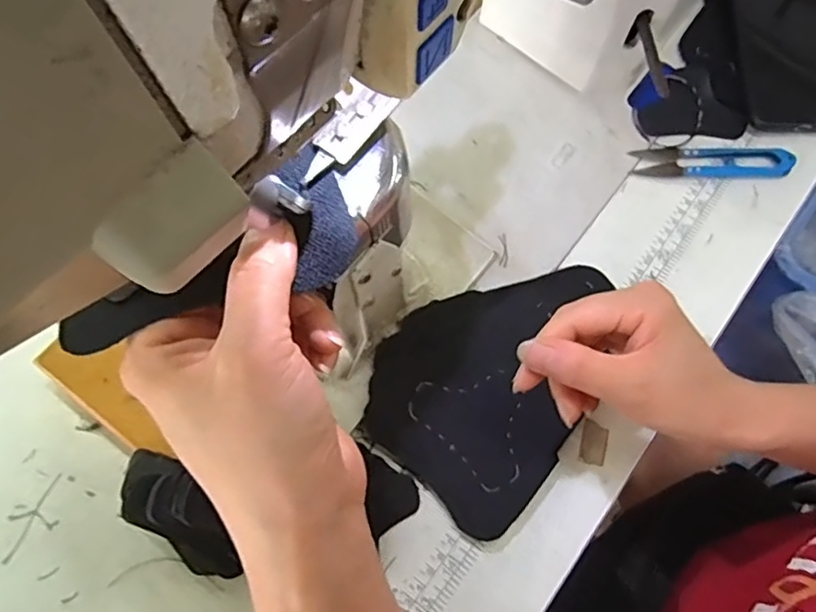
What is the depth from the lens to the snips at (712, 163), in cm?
44.5
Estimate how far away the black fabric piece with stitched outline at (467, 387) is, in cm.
38.6
